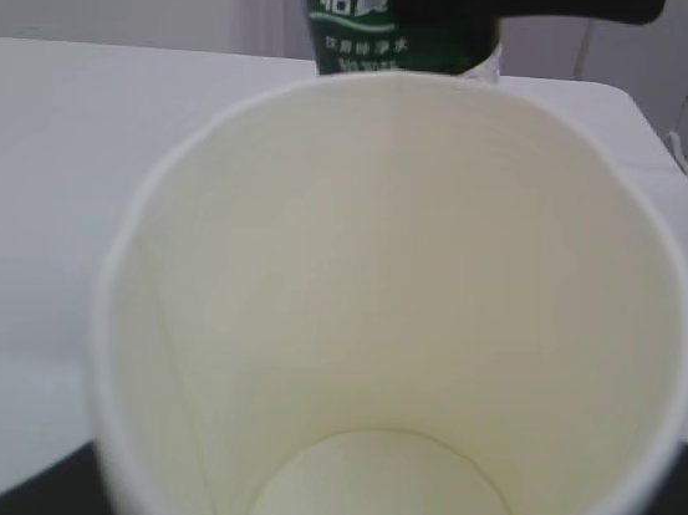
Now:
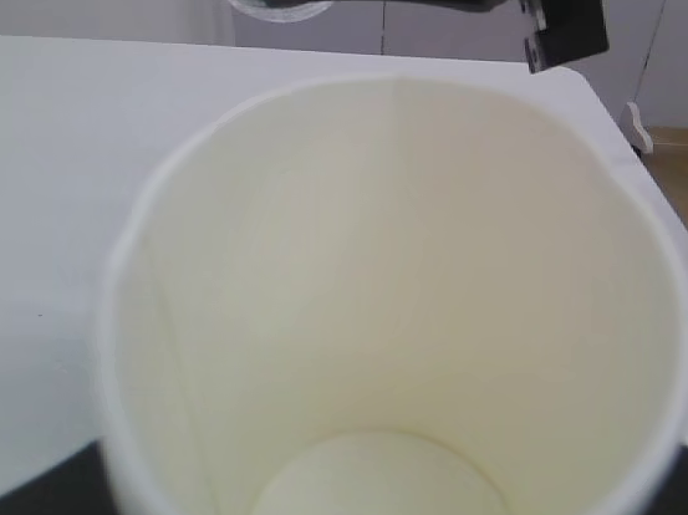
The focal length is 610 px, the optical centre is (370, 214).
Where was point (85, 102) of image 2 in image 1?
[170, 105]
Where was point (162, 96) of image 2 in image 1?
[238, 101]
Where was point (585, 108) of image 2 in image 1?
[630, 125]
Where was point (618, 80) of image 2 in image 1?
[660, 110]
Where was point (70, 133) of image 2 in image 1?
[160, 130]
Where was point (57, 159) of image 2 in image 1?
[151, 152]
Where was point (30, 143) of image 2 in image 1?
[126, 137]
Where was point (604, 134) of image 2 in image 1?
[648, 148]
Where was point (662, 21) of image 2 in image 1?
out of view
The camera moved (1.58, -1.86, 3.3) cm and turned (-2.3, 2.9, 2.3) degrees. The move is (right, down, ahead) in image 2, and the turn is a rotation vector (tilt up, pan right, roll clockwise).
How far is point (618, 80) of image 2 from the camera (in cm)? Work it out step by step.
Match in image 1: (660, 110)
Lens distortion: small
Corrected for the turn = (660, 110) rotated by (2.3, -2.9, -2.3) degrees = (620, 76)
Parallax in y = 76 - 80 = -4 px, too small to triangulate
Estimated depth: about 164.3 cm
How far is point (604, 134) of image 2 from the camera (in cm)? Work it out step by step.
Match in image 1: (648, 148)
Lens distortion: small
Corrected for the turn = (648, 148) rotated by (2.3, -2.9, -2.3) degrees = (610, 114)
Parallax in y = 114 - 134 = -20 px
Pixels from centre = 114 - 214 = -100 px
Depth = (focal length * move down - pixels from centre * move ahead) / parallax = (610 * (-1.86) - (-100) * 3.3) / (-20) = (-1134.6 - (-330)) / (-20) = -804.6 / (-20) = 40.2 cm
